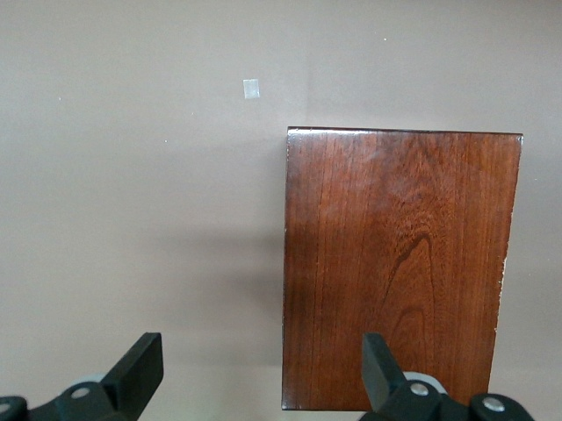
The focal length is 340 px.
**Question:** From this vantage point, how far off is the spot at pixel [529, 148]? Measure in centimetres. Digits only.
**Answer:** 57.3

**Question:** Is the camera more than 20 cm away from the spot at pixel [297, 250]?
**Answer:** yes

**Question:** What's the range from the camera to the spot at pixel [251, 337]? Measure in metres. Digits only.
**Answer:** 0.620

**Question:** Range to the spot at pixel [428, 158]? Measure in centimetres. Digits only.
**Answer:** 36.9

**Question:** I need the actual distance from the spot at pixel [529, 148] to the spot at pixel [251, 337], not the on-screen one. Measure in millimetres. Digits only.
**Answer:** 585

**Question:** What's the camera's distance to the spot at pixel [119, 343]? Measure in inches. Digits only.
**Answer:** 24.4

